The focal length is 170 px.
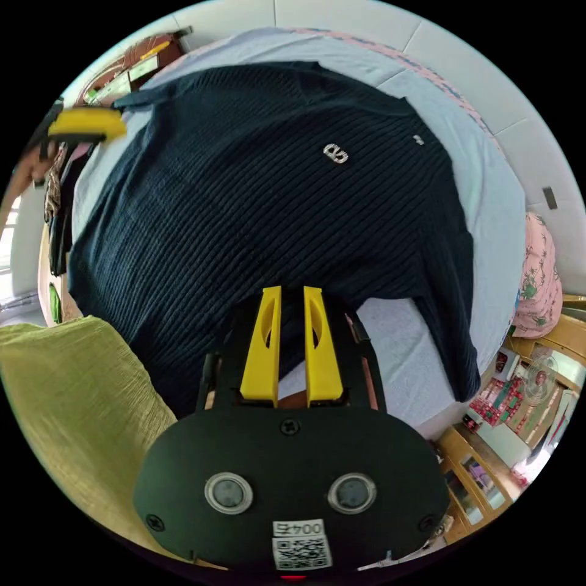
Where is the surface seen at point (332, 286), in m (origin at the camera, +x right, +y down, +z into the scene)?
(0.037, -0.011, 0.162)

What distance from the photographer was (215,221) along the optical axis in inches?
5.71

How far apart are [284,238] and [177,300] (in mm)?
128

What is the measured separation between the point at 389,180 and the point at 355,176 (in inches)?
1.68

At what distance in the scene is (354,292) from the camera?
0.16 metres

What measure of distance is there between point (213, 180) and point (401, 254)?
0.704 ft

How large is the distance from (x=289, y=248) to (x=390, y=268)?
10.9 centimetres

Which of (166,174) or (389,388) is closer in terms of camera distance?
(166,174)

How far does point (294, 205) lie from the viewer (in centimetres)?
14.7

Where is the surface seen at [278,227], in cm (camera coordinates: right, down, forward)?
(-1.5, -6.5, 15.0)

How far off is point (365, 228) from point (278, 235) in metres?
0.09

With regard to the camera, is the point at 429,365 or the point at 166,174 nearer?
the point at 166,174

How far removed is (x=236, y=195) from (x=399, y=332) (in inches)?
9.29

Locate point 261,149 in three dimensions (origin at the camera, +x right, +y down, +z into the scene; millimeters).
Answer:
(-34, -155, 136)

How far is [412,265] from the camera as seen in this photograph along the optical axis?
0.533 feet

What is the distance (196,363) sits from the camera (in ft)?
0.54

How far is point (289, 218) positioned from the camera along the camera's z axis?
14.9 cm

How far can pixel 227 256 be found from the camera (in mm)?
151

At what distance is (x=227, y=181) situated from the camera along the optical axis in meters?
0.14

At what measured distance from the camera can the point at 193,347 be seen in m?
0.16
